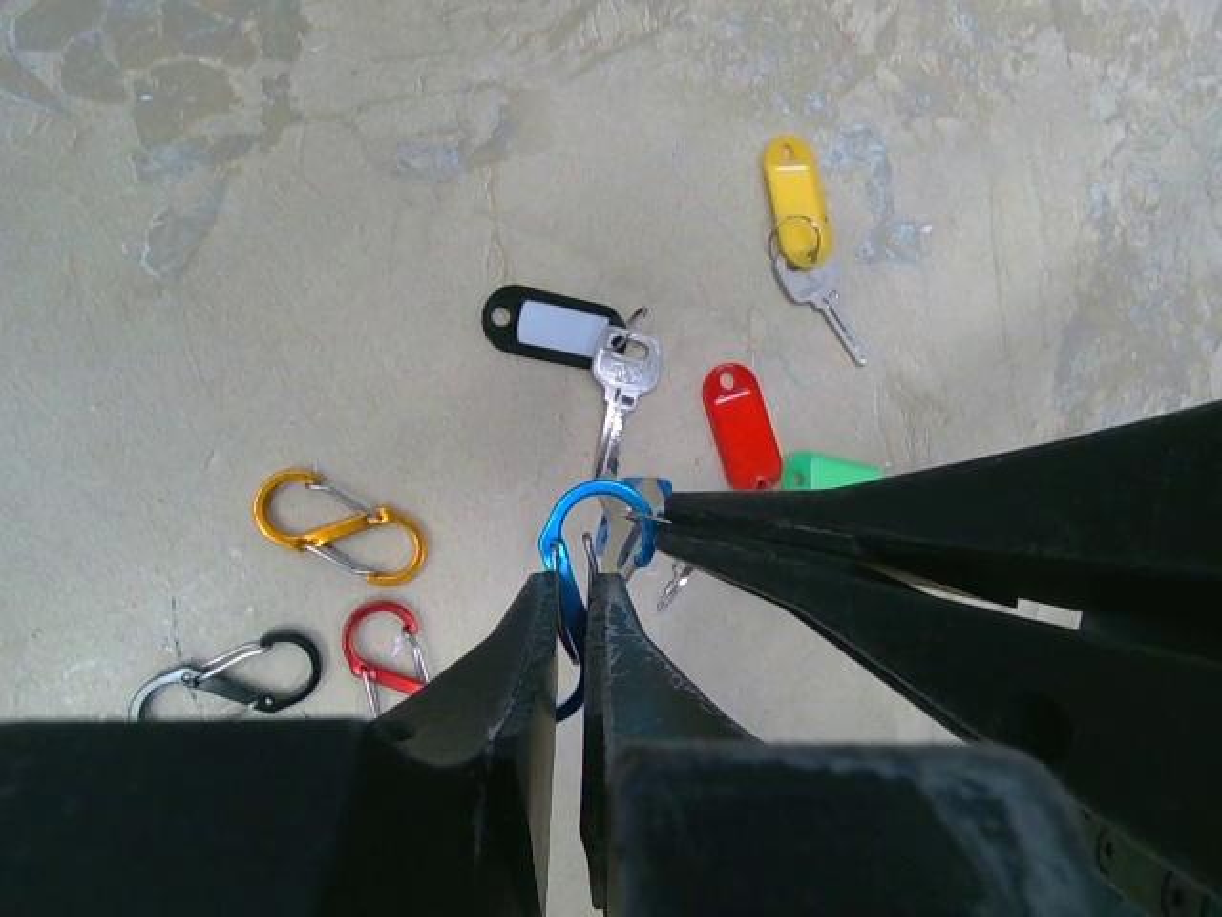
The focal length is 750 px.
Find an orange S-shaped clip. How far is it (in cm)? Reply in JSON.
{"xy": [371, 516], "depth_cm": 22.3}
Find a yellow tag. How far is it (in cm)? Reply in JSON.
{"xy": [791, 170], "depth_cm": 27.1}
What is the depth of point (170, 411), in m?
0.210
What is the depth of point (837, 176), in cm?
28.0
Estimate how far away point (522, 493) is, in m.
0.242
